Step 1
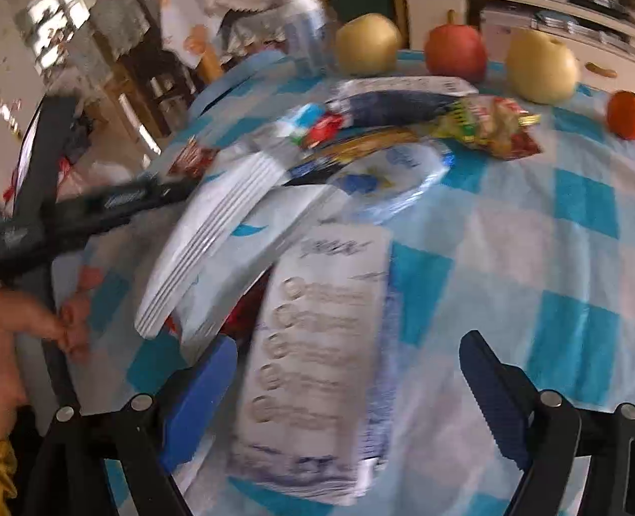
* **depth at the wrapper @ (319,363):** 12.3 centimeters.
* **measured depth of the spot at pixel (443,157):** 19.1 centimeters.
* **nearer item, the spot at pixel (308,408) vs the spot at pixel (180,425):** The spot at pixel (180,425).
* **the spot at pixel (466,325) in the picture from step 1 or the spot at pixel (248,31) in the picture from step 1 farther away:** The spot at pixel (248,31) in the picture from step 1.
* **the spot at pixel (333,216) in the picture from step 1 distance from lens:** 16.7 centimeters.
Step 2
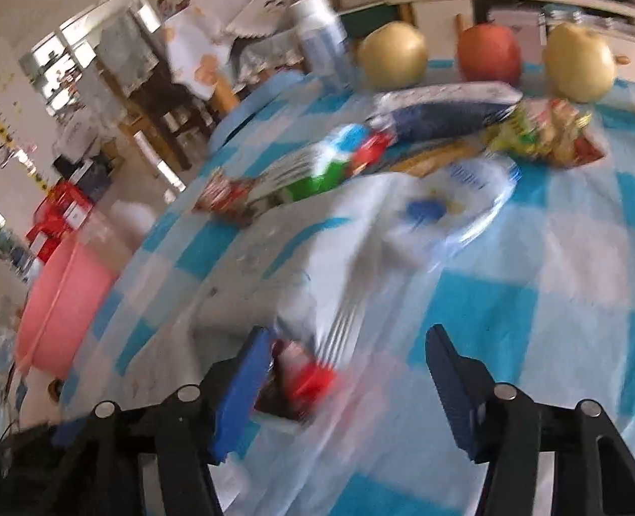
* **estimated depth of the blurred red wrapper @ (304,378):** 13.5 centimeters.
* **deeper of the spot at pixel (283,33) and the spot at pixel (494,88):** The spot at pixel (283,33).
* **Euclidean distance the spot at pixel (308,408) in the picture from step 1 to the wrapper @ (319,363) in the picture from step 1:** 1.9 centimeters.
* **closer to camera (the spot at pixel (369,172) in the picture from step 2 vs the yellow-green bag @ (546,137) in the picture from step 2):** The yellow-green bag @ (546,137) in the picture from step 2.
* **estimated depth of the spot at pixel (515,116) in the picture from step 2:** 15.9 centimeters.
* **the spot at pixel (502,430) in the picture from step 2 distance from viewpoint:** 5.8 centimeters.
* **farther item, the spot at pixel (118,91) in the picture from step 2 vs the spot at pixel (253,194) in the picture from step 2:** The spot at pixel (118,91) in the picture from step 2.
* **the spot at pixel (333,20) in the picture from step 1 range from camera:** 121.6 centimeters.
